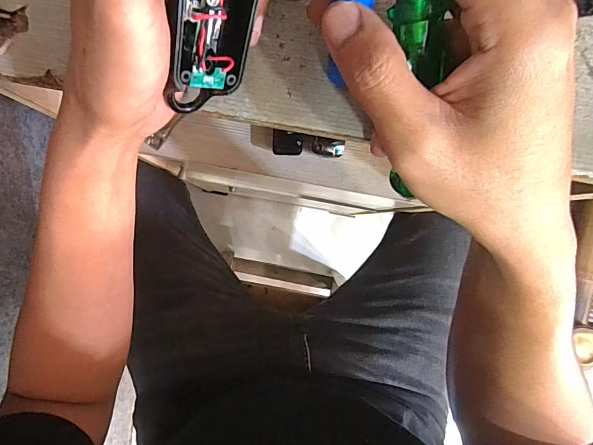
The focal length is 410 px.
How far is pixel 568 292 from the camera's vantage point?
0.757 feet

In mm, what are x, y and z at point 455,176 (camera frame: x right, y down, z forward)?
(62, -18, 180)

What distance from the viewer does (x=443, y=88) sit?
17.8cm

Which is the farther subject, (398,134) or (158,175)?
(158,175)

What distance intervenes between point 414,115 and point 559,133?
0.053 metres

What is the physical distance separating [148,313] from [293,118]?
0.363 meters

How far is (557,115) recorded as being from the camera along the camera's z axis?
170 mm

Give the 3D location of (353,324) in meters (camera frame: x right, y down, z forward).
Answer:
(0.068, 0.132, 0.540)

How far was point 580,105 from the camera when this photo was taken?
24.2 centimetres

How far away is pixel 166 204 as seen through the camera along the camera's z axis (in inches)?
23.27

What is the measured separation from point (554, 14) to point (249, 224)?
3.150 ft

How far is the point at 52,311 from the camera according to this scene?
0.805ft

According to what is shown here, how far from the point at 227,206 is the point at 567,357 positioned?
0.879 meters

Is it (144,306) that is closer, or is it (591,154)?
(591,154)

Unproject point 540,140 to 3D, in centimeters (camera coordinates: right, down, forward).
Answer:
(8.8, -3.0, 17.2)

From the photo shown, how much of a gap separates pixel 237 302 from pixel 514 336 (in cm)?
36.1

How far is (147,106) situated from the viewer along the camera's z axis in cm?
17.7

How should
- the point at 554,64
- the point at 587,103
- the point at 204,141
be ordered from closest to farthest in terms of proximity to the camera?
the point at 554,64 → the point at 587,103 → the point at 204,141

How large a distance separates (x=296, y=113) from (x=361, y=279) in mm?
399

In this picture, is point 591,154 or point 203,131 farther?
point 203,131

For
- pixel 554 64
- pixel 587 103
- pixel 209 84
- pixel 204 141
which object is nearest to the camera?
pixel 554 64

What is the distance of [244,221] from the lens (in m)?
1.082

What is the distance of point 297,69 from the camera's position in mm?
232
